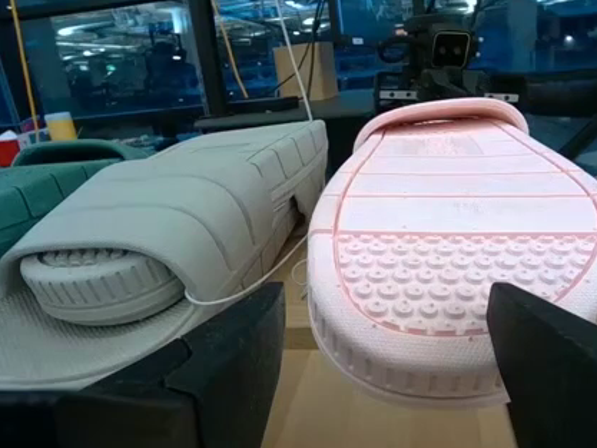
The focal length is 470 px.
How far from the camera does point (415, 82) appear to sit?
567 mm

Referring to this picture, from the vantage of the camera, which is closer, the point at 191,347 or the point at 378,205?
the point at 191,347

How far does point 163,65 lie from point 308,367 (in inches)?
136.50

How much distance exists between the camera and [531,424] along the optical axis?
8.0 cm

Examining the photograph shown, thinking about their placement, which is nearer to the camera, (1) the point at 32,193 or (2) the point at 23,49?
(1) the point at 32,193

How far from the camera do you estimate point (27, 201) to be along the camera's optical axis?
26.6cm

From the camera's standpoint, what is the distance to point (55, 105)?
12.212ft

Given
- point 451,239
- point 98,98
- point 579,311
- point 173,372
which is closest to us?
point 173,372

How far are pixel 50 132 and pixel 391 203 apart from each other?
253.1 cm

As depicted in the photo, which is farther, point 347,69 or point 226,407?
point 347,69

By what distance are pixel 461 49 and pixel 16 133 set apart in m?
2.456

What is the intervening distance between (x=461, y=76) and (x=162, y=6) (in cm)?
337.1

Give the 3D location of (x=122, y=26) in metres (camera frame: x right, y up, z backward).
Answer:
(-1.268, 1.438, -3.484)

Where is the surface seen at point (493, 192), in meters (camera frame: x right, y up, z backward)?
(0.078, 0.013, -0.178)

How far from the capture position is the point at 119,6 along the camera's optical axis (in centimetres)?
345.7

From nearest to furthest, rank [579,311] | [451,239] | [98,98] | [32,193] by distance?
1. [579,311]
2. [451,239]
3. [32,193]
4. [98,98]

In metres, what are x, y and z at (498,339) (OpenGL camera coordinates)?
(0.042, -0.024, -0.093)

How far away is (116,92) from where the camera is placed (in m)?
3.603

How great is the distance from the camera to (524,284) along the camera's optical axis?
5.13 inches

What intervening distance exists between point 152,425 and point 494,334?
0.073m

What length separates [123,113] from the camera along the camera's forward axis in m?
3.621

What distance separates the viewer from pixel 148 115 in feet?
11.755

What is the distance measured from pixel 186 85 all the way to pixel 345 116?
2.664 metres
